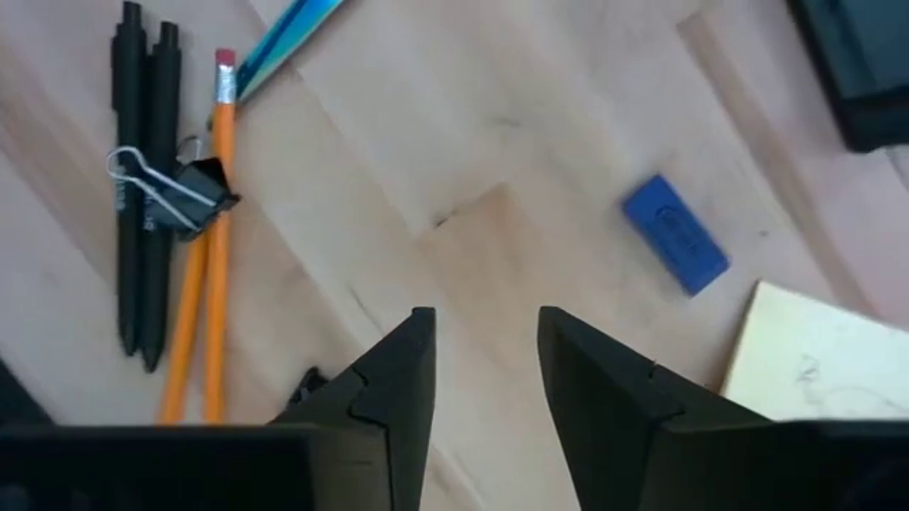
> Reading this image like a line of Arabic text, which would you reach first, the binder clip near (179, 185) or the blue eraser near (675, 233)?
the blue eraser
> If this image were projected onto a see-through screen, is the binder clip near (179, 185) on the left or right for viewers behind the screen?
right
> Should a hand pushing the blue eraser near (675, 233) toward the gripper rest on its right side, camera's view?
yes
